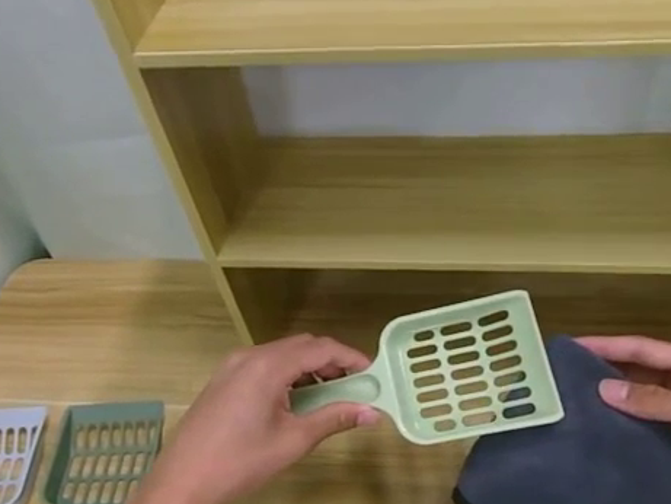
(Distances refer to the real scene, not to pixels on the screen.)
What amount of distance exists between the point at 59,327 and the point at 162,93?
0.388 metres

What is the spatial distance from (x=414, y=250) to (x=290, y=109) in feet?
0.564

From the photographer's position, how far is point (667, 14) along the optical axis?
1.161ft

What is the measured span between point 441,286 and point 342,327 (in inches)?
4.20

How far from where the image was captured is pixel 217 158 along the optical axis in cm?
49.6

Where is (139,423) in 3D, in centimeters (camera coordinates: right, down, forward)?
(-16.6, 16.2, 58.3)

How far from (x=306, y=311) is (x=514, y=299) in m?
0.276

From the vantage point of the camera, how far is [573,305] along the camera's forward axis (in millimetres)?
624

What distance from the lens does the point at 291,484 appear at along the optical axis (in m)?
0.528

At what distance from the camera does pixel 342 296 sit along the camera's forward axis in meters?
0.656

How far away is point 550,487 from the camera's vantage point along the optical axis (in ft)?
1.250

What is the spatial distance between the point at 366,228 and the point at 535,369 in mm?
162

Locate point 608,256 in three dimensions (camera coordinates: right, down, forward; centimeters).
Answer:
(18.3, 0.3, 45.5)

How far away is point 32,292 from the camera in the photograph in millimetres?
717

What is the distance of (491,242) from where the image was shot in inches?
18.54

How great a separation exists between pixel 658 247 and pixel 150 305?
48.1 centimetres

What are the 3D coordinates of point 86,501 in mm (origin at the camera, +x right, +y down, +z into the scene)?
(-198, 219, 544)

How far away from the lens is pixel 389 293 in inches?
25.72
